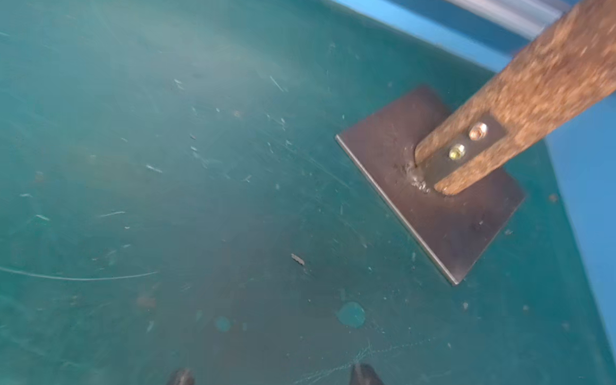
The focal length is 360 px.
[INFO] line length the surface at (341, 245) to the surface at (271, 334): 8.6 centimeters
[INFO] spatial distance the surface at (105, 101) to the surface at (471, 159): 28.0 centimeters
[INFO] the surface at (471, 159) depth value: 29.4 centimeters
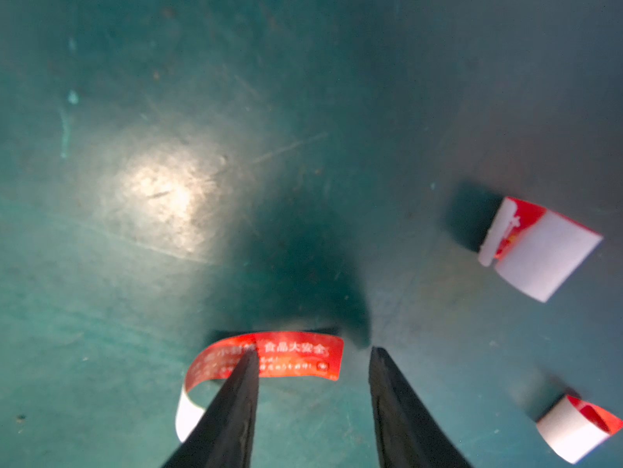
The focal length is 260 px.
[INFO] line length the surface at (51, 342) to the surface at (62, 435): 4.3 centimeters
[INFO] spatial distance the surface at (374, 25) to the surface at (298, 353): 9.6 centimeters
[INFO] the surface at (112, 238) depth value: 7.6 centimeters
